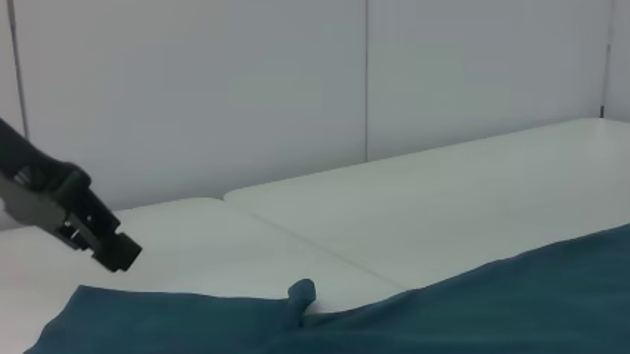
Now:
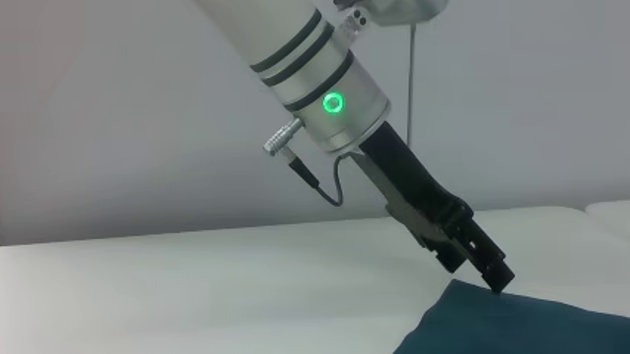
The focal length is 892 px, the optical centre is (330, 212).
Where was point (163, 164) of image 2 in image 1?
out of view
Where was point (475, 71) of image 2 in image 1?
[92, 65]
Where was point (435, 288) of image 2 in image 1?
[62, 299]
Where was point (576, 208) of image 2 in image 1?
[214, 197]
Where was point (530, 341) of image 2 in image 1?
[157, 338]
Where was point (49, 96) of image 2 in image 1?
out of view
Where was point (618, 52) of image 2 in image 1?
[236, 39]
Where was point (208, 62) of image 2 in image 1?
out of view
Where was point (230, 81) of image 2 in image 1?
out of view
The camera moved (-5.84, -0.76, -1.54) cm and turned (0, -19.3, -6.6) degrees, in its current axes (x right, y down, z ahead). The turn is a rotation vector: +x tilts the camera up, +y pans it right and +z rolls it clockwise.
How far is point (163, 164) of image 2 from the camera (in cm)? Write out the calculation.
Match in image 1: out of view, so can't triangulate
Depth by eye ≈ 85.7 cm
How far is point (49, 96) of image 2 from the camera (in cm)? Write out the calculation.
Match in image 1: out of view, so can't triangulate
Depth by eye ≈ 81.5 cm
